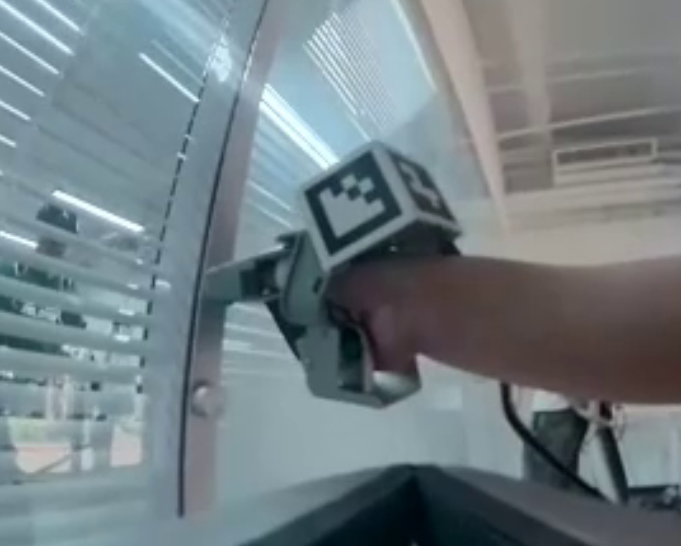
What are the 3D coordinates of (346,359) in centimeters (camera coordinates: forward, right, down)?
(24.3, 0.4, 5.6)

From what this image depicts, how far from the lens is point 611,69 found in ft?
7.187

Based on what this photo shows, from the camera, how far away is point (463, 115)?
164.3 centimetres

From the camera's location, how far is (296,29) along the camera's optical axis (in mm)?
507

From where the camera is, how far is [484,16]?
2143 millimetres

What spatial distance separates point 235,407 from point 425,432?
591 millimetres

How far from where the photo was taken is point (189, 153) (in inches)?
13.55

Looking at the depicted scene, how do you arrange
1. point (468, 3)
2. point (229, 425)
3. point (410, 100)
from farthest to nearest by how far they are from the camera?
1. point (468, 3)
2. point (410, 100)
3. point (229, 425)

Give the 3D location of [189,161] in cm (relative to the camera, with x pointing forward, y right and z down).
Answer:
(34.3, -14.1, -10.3)

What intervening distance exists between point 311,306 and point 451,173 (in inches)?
49.55

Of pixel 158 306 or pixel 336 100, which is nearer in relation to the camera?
pixel 158 306

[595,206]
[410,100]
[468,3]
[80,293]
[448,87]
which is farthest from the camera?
[595,206]

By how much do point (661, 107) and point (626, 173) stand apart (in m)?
0.646

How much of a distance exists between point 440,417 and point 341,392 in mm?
781

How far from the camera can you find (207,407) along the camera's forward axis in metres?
0.306

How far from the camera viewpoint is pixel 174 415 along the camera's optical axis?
30.1cm

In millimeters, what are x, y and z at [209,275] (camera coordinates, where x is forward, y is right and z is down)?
(307, -106, 2)

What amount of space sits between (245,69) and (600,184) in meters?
3.130

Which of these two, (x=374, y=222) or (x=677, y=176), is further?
(x=677, y=176)

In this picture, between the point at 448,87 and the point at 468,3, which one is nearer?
the point at 448,87

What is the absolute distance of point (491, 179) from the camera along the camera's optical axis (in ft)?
7.908

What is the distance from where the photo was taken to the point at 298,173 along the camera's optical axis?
0.488 metres

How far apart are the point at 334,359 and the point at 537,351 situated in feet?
0.406
